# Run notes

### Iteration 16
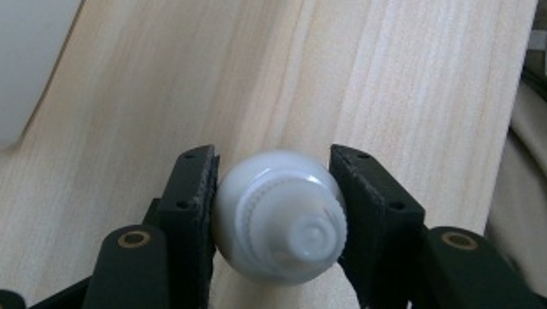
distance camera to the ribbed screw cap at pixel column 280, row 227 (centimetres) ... 7.7
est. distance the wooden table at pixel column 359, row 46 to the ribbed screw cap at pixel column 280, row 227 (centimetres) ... 9.1
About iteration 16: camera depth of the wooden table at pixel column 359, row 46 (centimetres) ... 14.3
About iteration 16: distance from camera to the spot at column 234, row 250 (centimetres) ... 8.4

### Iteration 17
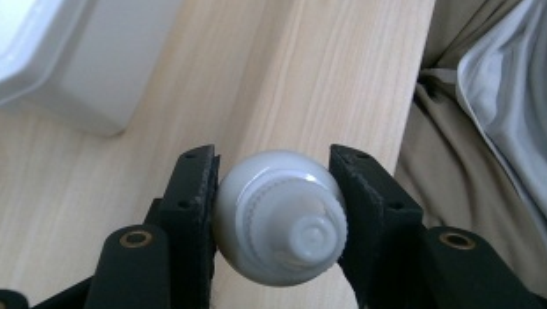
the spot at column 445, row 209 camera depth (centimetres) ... 31.3
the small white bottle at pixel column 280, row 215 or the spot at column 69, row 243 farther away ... spot at column 69, row 243
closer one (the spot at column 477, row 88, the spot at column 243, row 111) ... spot at column 243, row 111

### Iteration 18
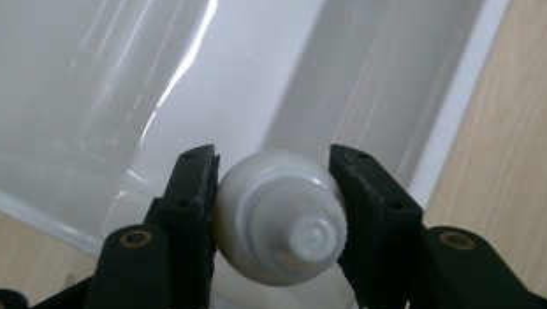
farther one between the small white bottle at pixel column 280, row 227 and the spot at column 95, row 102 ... spot at column 95, row 102
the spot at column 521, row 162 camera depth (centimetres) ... 25.4
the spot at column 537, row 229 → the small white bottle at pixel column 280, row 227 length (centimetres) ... 23.9

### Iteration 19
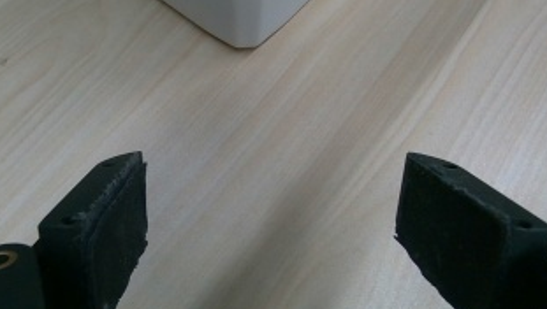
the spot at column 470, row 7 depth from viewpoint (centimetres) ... 21.4
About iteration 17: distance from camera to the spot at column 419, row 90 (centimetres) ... 35.3
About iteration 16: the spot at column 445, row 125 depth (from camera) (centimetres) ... 14.5
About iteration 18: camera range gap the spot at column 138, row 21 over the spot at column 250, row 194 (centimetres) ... 16.7
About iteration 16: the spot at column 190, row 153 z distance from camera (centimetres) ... 10.6
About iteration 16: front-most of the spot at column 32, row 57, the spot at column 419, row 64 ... spot at column 32, row 57
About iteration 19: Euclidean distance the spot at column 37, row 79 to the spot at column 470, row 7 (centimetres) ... 23.0
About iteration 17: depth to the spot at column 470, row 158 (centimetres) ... 32.3
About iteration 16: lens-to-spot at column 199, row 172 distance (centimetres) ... 8.9
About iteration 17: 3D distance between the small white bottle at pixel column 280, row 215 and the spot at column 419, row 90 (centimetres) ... 31.1
